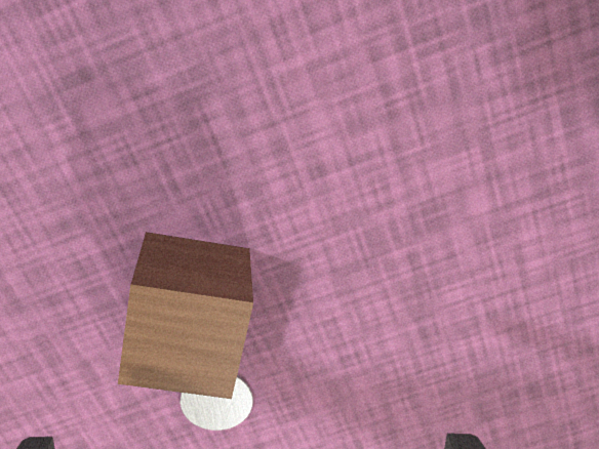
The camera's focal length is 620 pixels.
How much distance separates the camera from the coin at pixel (x=218, y=408)?
220 millimeters.
Where along the depth axis is the cube at pixel (x=187, y=316), counting from the camera?
167 millimeters.
Please give distance of the coin at pixel (x=218, y=408) from the cube at pixel (x=187, y=316).
67 millimeters.
